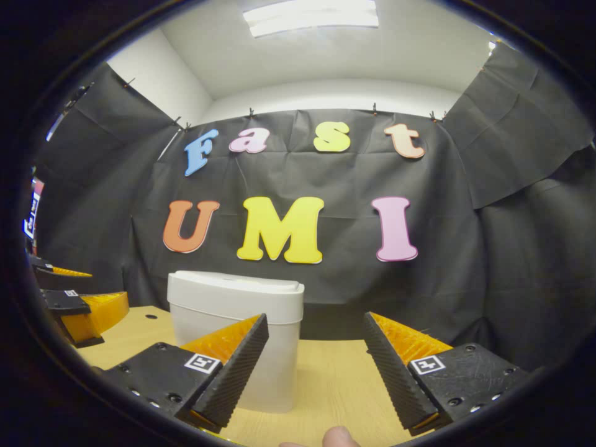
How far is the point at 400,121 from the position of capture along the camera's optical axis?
0.84m

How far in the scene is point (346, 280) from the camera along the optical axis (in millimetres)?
669

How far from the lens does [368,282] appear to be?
0.65 m

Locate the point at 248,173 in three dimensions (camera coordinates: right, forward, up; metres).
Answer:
(-0.246, 0.910, 0.274)

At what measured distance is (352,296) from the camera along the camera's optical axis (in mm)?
647

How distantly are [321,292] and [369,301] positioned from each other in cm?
18.3

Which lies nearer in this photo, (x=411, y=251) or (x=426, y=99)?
(x=411, y=251)

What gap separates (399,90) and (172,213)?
2.23m

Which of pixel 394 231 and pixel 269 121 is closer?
pixel 394 231

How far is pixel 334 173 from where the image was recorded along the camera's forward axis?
2.793 ft

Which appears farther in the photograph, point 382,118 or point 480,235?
point 382,118

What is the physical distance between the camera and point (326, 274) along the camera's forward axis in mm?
696

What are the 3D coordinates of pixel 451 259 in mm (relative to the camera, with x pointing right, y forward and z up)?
(608, 599, -161)

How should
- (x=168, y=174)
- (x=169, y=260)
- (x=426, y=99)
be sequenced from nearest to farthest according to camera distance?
(x=169, y=260), (x=168, y=174), (x=426, y=99)

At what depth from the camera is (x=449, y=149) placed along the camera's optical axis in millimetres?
693

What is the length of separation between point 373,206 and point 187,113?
1963 mm

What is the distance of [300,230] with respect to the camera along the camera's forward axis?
785 millimetres

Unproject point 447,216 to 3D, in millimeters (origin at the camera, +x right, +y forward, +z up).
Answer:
(613, 646, 37)

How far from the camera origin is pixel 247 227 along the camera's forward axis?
825 millimetres

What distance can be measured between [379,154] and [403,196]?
27.1 cm

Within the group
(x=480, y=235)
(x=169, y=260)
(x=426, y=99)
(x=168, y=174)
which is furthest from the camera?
(x=426, y=99)

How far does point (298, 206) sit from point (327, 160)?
0.956 feet

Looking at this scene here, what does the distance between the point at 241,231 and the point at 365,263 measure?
530 mm
